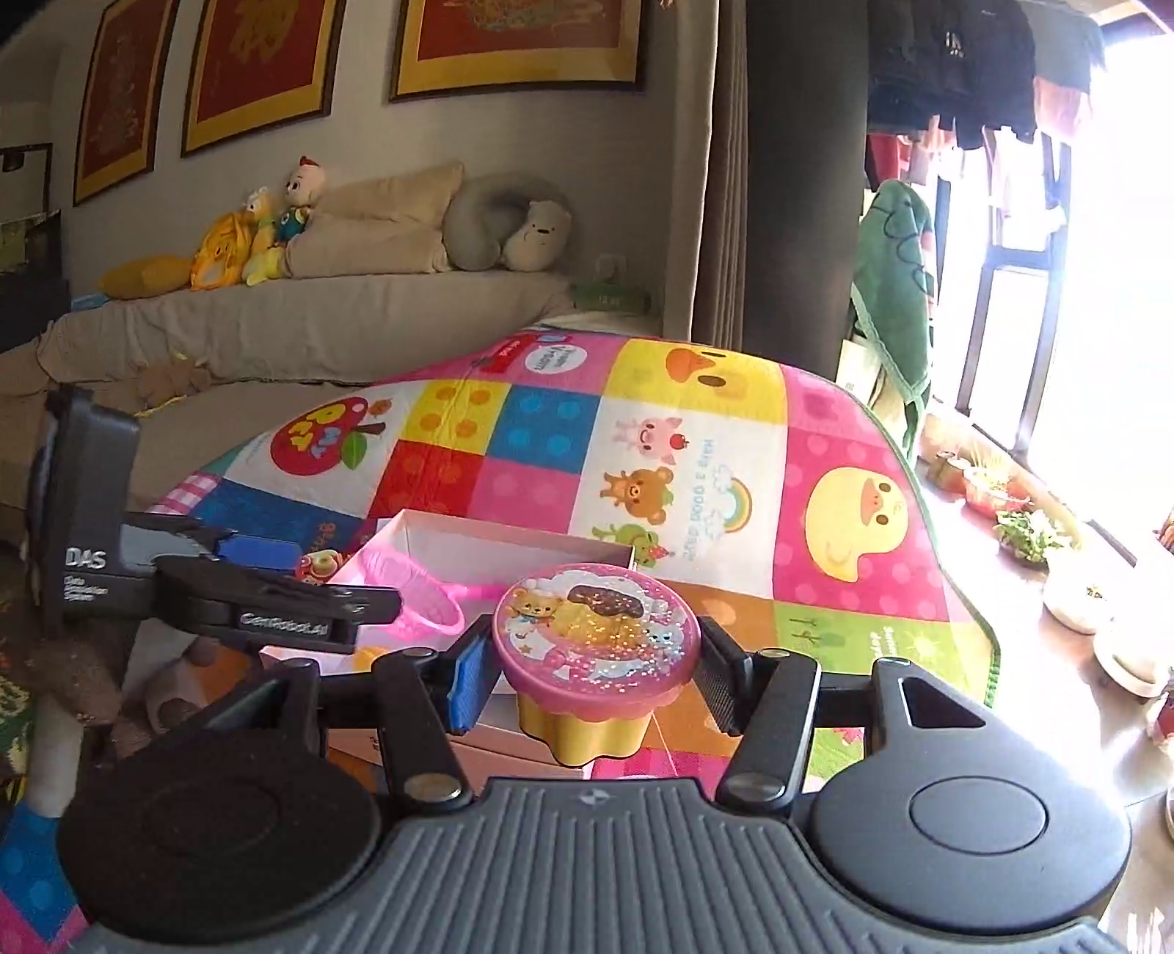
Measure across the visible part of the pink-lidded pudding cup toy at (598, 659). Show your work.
Actual span ≈ 4.4 cm
Edge pixels: (511, 686), (699, 630)
Apparent span = √((699 - 511)² + (686 - 630)²) = 196 px
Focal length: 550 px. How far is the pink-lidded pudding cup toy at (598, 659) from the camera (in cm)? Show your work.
Distance = focal length × actual span / apparent span = 550 × 4.4 / 196 = 12.3 cm
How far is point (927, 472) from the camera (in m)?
2.29
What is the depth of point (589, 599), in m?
0.13
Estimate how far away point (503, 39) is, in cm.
106.5
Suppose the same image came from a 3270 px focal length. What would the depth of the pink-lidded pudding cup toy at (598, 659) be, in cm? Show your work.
Distance = focal length × actual span / apparent span = 3270 × 4.4 / 196 = 73.4 cm
